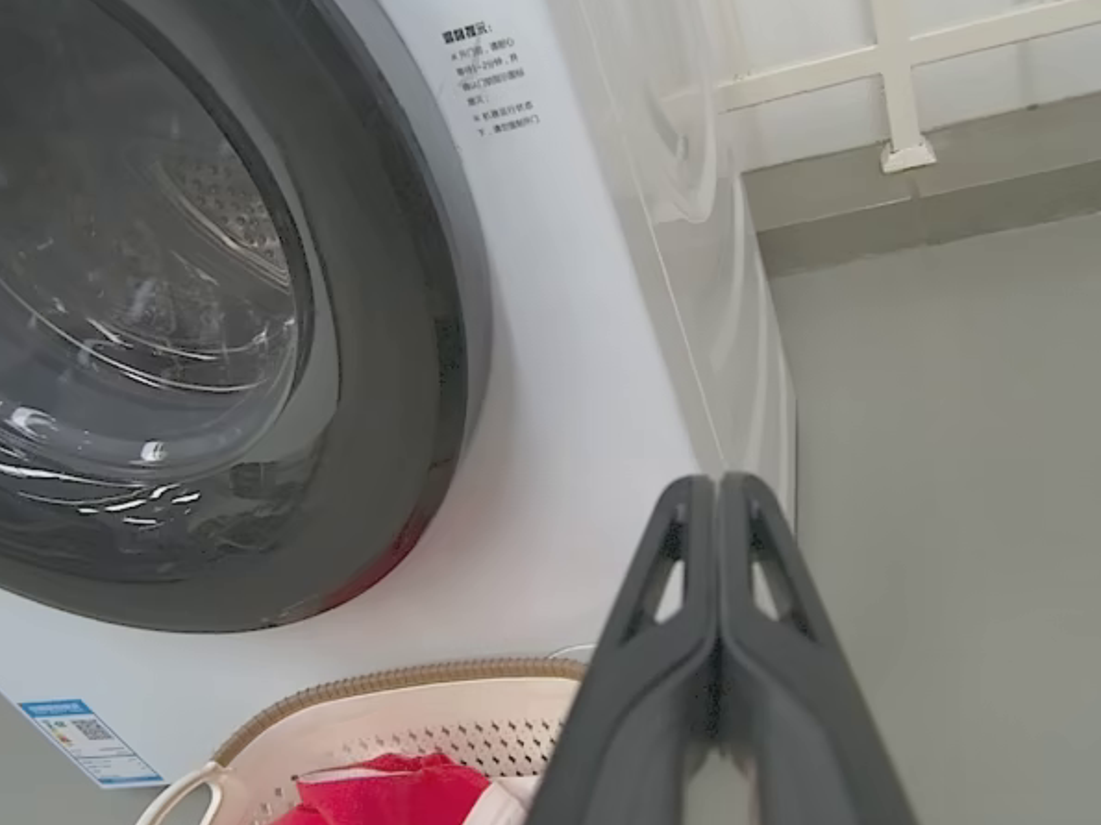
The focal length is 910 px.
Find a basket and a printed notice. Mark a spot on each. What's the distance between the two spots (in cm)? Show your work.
Basket: pixel (470, 709), depth ≈ 58.3 cm
Printed notice: pixel (487, 65), depth ≈ 39.5 cm
Difference in the image plane ≈ 35.7 cm
Depth difference = 58.3 - 39.5 = 18.8 cm
Straight-line distance = √(difference in the image plane² + depth difference²) = √(35.7² + 18.8²) = 40.3 cm
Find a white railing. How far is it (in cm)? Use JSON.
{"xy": [1070, 15], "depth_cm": 116.2}
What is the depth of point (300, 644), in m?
0.605
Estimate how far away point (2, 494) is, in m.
0.541
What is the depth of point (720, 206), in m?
0.704
